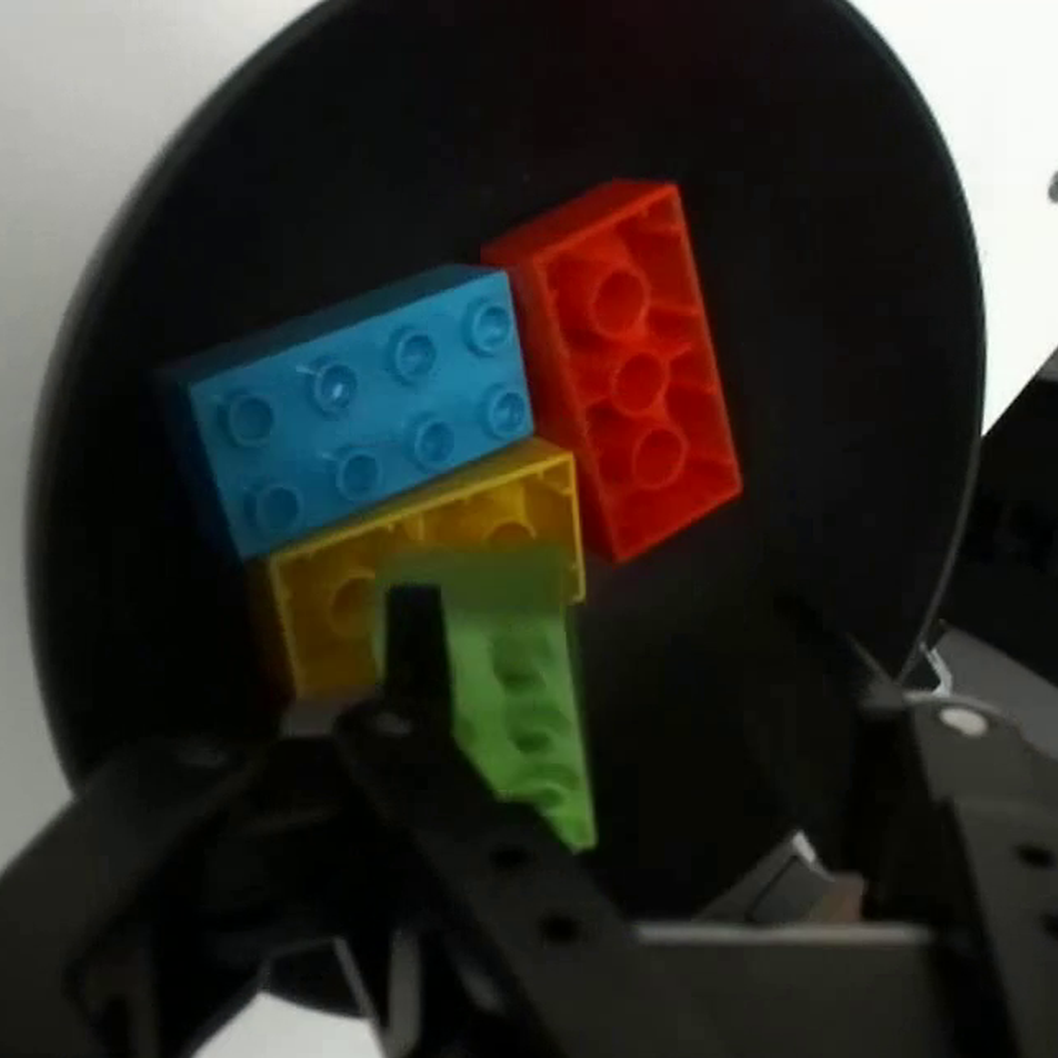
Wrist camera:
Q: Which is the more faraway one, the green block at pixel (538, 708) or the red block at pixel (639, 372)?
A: red block
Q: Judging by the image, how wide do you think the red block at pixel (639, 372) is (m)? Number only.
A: 0.031
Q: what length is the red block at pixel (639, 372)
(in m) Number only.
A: 0.058
